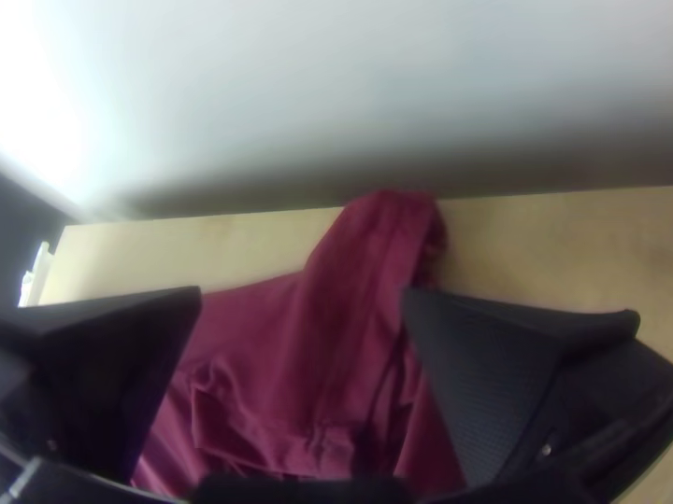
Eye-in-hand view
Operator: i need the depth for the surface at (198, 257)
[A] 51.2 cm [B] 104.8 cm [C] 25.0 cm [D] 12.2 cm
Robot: C
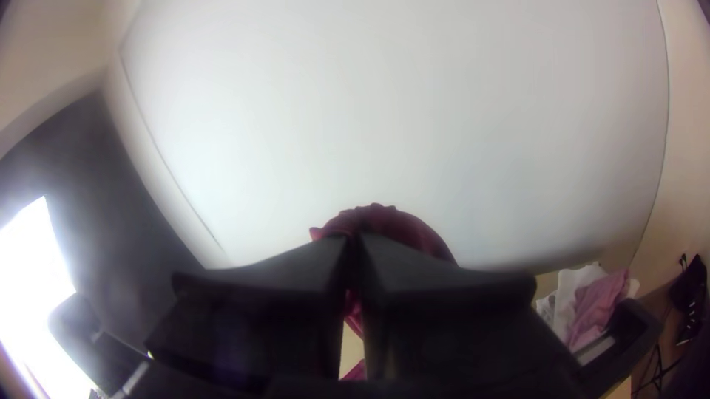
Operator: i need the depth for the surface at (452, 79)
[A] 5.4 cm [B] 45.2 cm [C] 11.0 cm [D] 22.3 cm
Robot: B
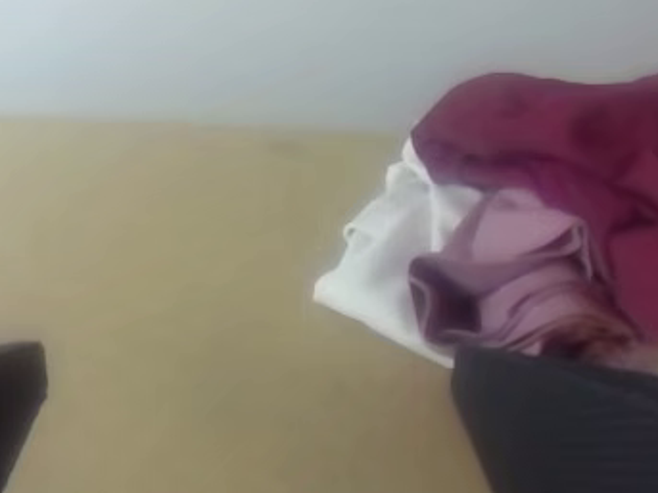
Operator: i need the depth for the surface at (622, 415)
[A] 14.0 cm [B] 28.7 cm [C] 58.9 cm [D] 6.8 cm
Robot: D
